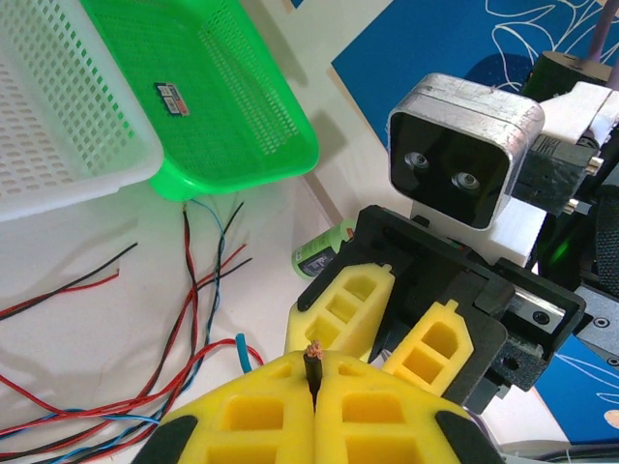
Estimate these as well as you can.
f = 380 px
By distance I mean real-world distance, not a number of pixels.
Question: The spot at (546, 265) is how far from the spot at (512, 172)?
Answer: 13 cm

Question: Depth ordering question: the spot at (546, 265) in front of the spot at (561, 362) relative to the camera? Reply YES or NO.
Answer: YES

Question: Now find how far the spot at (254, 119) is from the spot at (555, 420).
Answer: 71 cm

